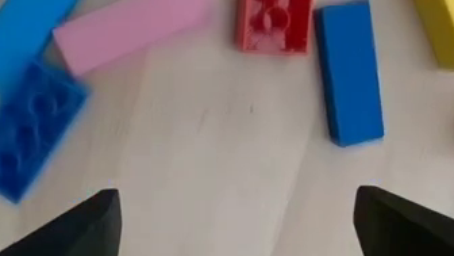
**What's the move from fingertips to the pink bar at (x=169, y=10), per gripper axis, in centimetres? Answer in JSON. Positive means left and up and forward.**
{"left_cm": 2.1, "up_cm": 4.0, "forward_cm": 11.9}

